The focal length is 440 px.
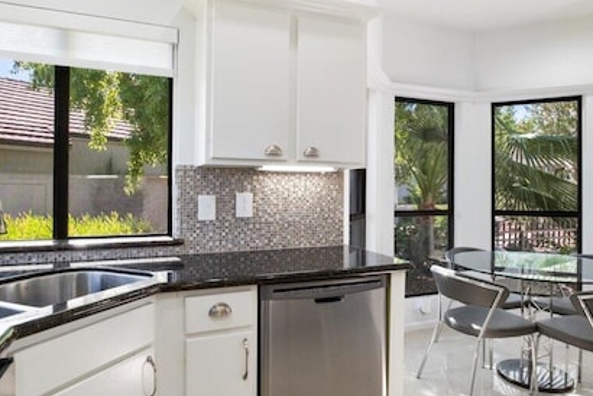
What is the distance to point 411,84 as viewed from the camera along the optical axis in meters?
4.03

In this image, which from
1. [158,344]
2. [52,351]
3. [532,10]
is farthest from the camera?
[532,10]

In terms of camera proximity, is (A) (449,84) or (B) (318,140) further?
(A) (449,84)

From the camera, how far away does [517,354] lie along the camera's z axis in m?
3.49

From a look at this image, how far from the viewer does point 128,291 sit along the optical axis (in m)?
1.55

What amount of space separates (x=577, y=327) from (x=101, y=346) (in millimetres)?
2647

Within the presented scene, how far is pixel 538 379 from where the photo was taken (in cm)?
293

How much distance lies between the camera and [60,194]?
224 centimetres

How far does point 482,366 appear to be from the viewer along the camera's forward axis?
3.24 meters

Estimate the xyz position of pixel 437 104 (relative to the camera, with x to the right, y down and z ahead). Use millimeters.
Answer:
(1387, -920, 4320)

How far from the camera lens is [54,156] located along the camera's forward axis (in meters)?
2.24

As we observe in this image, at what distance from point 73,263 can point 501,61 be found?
406 cm

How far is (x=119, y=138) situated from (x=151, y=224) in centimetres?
50

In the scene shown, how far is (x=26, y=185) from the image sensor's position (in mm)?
2187

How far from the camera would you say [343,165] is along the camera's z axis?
2.35m

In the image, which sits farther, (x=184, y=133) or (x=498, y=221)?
(x=498, y=221)

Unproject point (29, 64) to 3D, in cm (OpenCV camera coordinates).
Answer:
(-133, -67, 217)

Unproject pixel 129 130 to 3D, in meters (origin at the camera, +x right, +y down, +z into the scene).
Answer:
(-0.91, -0.37, 2.37)

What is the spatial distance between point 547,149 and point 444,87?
113cm

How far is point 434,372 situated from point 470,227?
1.65 meters

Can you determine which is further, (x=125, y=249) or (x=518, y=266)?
(x=518, y=266)

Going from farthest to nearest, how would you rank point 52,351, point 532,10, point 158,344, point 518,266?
point 532,10, point 518,266, point 158,344, point 52,351

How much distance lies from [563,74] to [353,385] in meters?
3.54
